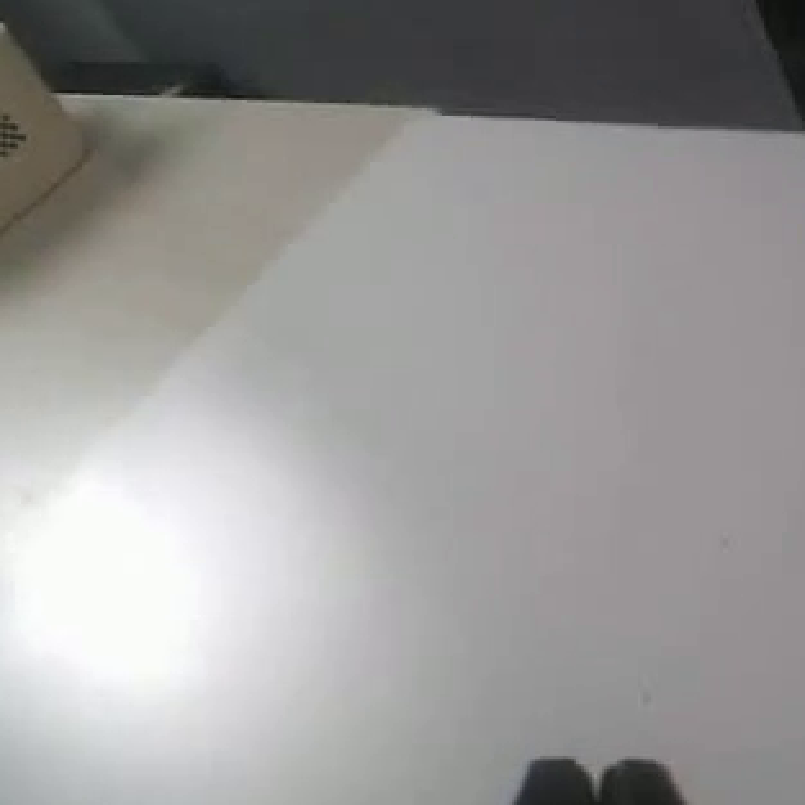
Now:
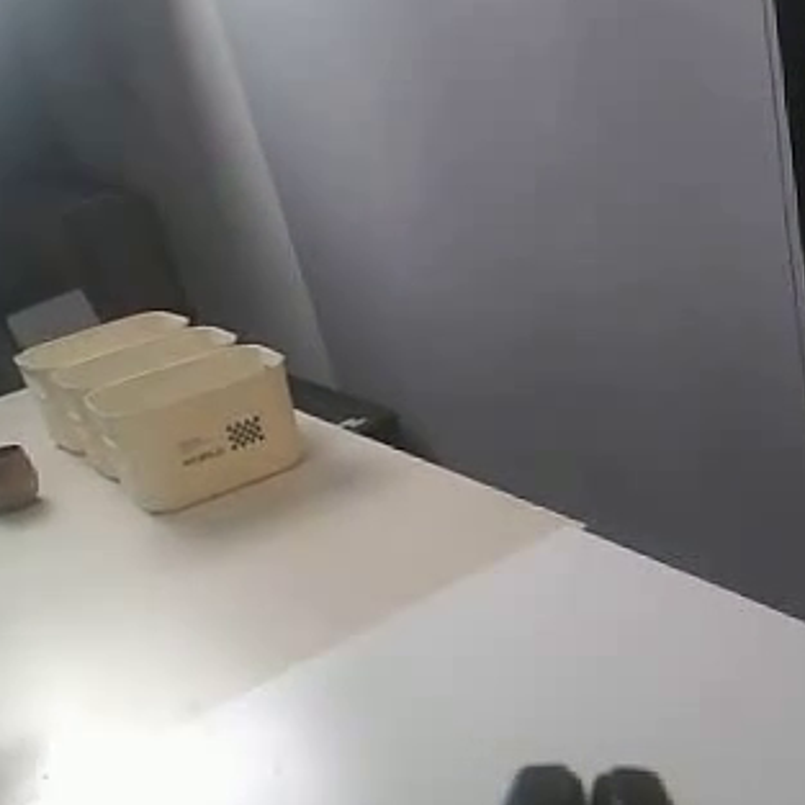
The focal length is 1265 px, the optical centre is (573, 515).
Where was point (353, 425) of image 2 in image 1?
[160, 94]
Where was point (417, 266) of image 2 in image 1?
out of view
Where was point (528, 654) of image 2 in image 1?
[406, 296]
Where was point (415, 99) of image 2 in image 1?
out of view
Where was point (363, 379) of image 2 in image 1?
[160, 36]
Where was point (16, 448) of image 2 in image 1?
out of view
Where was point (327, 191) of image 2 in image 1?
out of view
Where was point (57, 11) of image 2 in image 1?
out of view
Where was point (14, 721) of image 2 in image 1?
out of view
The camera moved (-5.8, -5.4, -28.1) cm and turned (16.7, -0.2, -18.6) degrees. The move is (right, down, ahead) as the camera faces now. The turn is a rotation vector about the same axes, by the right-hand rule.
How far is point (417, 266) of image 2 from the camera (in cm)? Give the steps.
Same point in image 1: out of view, so can't triangulate
Depth ≈ 205.8 cm
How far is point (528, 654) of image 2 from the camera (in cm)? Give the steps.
Same point in image 1: (406, 296)
Lens distortion: small
Corrected for the turn = (406, 296) rotated by (-16.7, 0.2, 18.6) degrees = (431, 620)
Shift in x = 431 − 528 = -97 px
Pixels from centre = 431 − 573 = -142 px
Depth = (focal length × move right − pixels from centre × move ahead) ÷ shift = (1265 × (-5.8) − (-142) × (-28.1)) ÷ (-97) = (-7337 − 3990.2) ÷ (-97) = -11327.2 ÷ (-97) = 116.8 cm
